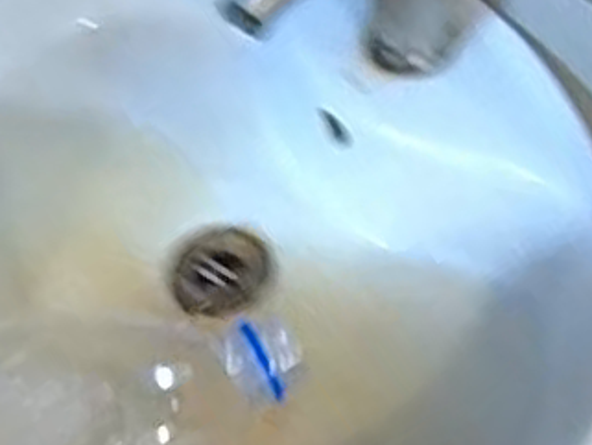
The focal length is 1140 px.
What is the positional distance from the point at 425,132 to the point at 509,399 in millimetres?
176

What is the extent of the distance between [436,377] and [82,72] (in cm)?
33.8

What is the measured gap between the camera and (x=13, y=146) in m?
0.77

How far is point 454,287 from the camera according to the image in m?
0.69

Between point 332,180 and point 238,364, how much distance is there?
0.34 meters

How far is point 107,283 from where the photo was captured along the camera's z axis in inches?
28.85

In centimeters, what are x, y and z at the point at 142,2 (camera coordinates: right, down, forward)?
(-10.7, -15.5, 80.5)

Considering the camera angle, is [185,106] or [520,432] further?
[185,106]

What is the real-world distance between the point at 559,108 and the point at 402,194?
10.9 centimetres

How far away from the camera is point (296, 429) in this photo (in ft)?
2.13

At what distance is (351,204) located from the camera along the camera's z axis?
0.72 metres

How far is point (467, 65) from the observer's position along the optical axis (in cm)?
67.5

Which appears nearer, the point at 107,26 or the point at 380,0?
the point at 380,0

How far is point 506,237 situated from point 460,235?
0.03 meters

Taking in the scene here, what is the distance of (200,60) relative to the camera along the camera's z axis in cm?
81.5

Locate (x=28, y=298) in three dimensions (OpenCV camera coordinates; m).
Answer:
(-0.170, 0.048, 0.733)

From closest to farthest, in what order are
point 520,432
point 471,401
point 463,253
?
point 520,432, point 471,401, point 463,253

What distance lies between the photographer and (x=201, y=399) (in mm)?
650

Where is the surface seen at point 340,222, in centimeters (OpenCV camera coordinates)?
(2.8, 0.0, 72.0)

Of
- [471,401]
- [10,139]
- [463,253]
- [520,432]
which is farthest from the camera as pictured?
[10,139]

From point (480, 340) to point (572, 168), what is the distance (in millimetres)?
114

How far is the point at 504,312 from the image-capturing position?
26.04 inches

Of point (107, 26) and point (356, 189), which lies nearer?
point (356, 189)
